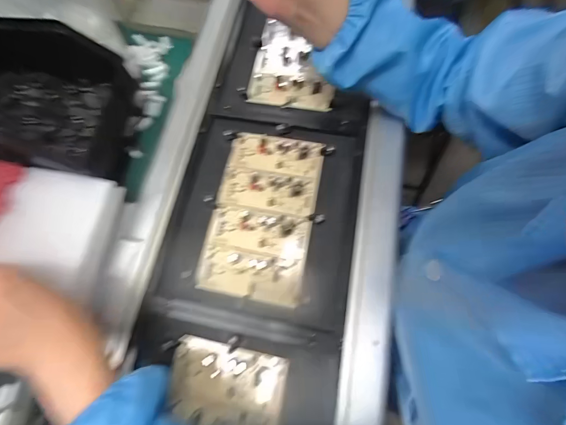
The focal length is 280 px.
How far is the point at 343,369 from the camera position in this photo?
1.025ft

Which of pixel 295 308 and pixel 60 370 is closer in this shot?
pixel 60 370

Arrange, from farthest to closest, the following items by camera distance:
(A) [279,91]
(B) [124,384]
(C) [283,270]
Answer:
1. (A) [279,91]
2. (C) [283,270]
3. (B) [124,384]

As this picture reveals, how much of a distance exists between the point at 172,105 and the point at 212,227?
0.207m

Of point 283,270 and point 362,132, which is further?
point 362,132

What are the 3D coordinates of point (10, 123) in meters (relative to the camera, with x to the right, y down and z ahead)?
(-0.360, -0.116, 0.352)

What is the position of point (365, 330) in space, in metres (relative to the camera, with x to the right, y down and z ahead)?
(0.091, 0.133, 0.323)

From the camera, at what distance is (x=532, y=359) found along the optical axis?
176 millimetres

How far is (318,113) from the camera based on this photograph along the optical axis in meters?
0.429

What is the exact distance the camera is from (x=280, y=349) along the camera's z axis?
31.8cm

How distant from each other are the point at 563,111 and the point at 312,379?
1.156 ft

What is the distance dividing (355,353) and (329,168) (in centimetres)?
23.5

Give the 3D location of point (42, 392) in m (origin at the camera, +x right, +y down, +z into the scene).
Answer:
(-0.188, 0.141, 0.205)

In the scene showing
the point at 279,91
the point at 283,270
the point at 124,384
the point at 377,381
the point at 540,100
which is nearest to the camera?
the point at 124,384

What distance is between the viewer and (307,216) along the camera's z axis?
0.374 meters

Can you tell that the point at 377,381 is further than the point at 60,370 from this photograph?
Yes

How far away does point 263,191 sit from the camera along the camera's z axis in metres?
0.387

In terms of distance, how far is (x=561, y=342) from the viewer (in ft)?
0.550

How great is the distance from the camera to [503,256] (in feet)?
0.727

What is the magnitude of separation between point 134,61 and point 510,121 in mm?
489

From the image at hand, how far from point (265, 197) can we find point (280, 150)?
72 millimetres

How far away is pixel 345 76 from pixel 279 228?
195 millimetres

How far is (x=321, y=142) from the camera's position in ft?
1.348
